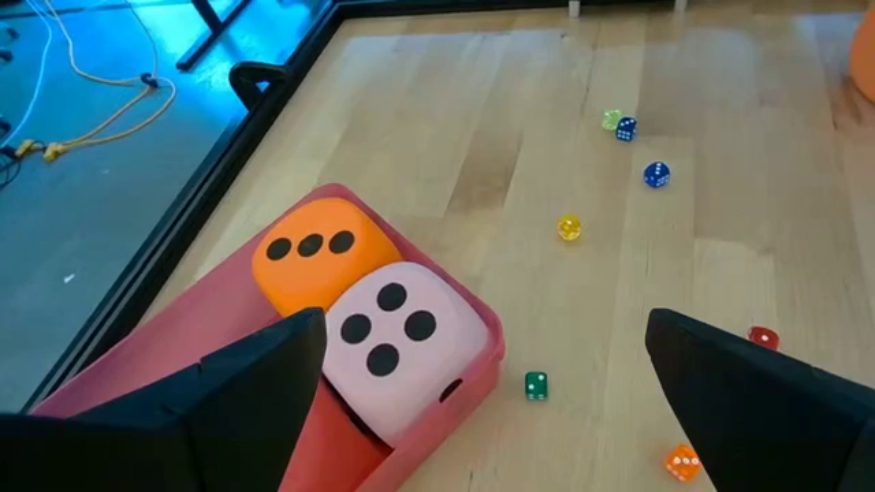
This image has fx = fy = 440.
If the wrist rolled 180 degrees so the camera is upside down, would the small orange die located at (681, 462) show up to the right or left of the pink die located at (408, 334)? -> left
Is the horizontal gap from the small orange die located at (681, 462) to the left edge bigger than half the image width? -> yes
